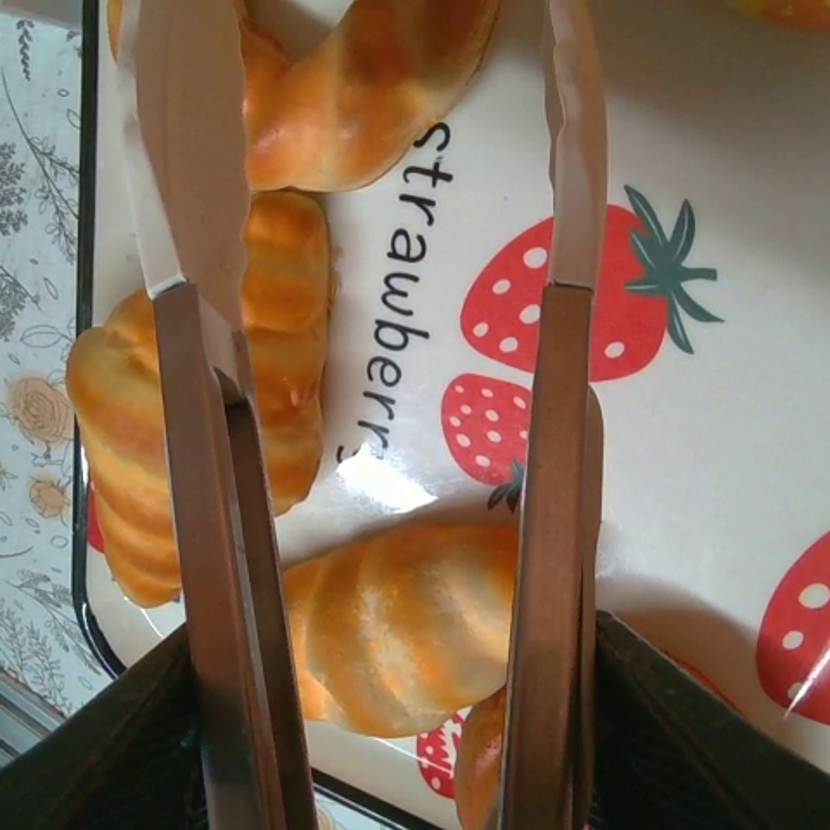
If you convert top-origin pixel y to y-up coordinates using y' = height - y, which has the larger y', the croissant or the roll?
the croissant
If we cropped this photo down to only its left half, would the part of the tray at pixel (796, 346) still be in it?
no
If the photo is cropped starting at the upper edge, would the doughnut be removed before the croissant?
yes
